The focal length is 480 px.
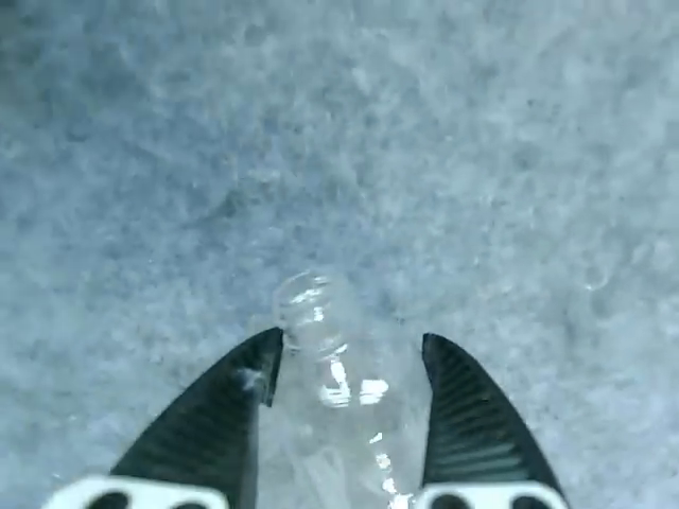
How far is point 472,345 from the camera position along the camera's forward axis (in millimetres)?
143

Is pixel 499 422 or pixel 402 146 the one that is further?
pixel 402 146

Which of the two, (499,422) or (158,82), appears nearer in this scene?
(499,422)

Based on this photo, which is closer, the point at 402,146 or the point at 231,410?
the point at 231,410

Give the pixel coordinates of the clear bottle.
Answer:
[334,393]

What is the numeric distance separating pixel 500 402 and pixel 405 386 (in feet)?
0.160

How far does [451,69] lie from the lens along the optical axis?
11.9 centimetres

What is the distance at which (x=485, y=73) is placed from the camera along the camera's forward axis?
0.391 feet

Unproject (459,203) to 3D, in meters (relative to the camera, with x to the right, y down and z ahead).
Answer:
(0.029, -0.014, 0.129)

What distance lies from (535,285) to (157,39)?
118 mm

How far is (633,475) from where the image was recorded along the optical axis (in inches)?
6.28

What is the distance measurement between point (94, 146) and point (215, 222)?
3.5 cm

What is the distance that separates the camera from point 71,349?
5.63 inches

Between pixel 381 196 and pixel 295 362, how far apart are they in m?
0.053

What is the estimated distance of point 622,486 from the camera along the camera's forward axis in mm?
161

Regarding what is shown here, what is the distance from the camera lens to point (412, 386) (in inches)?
5.60

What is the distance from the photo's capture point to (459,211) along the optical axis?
130 millimetres

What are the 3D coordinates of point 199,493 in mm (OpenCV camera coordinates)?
(-24, 37, 75)
